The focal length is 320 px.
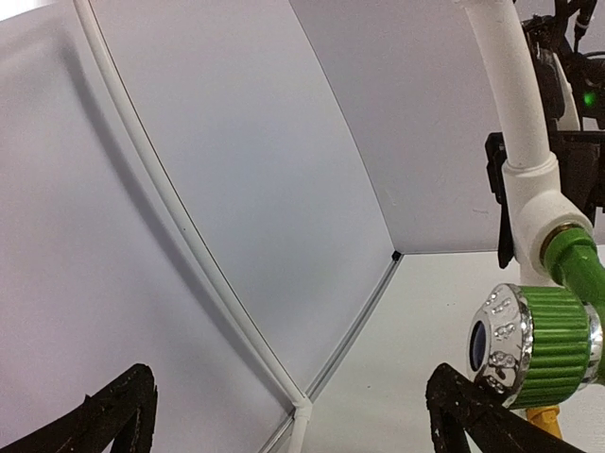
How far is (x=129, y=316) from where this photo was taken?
1.379ft

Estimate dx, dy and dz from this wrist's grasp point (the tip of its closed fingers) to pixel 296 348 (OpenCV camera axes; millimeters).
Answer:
(4, 226, 568)

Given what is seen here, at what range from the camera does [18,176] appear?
1.040 feet

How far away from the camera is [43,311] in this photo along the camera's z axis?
12.99 inches

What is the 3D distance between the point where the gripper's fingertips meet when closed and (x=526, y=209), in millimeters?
135

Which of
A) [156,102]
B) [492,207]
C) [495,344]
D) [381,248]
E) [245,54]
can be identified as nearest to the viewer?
[495,344]

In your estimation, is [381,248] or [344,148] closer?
[344,148]

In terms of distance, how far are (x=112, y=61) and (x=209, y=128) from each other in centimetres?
24.0

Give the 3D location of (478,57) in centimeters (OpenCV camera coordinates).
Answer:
(40.8, -36.2, 56.9)

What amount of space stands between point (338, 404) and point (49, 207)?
630 mm

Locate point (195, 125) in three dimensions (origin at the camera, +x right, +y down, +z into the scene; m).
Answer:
(-0.174, -0.168, 0.530)

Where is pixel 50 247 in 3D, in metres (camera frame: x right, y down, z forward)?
(-0.328, 0.036, 0.347)

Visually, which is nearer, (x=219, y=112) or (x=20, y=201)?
(x=20, y=201)

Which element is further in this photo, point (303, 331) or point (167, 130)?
point (303, 331)

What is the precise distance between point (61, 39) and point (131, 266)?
1.228 feet

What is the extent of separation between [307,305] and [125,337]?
0.400 metres

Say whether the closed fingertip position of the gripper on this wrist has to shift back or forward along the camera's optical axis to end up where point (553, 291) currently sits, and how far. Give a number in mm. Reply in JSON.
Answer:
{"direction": "back", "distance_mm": 21}

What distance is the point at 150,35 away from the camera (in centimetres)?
46.5

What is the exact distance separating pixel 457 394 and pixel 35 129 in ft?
1.673

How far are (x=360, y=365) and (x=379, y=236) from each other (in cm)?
41.2

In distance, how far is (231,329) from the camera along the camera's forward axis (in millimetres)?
548

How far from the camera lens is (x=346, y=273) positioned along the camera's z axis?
0.810 m

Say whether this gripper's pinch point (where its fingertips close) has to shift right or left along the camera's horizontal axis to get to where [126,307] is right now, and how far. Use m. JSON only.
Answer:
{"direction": "left", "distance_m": 0.248}

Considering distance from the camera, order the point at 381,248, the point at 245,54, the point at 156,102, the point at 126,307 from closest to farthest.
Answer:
the point at 126,307, the point at 156,102, the point at 245,54, the point at 381,248

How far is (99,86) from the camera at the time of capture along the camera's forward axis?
0.397 m

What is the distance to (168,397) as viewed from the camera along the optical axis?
0.444 m

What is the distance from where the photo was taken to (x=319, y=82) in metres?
0.800
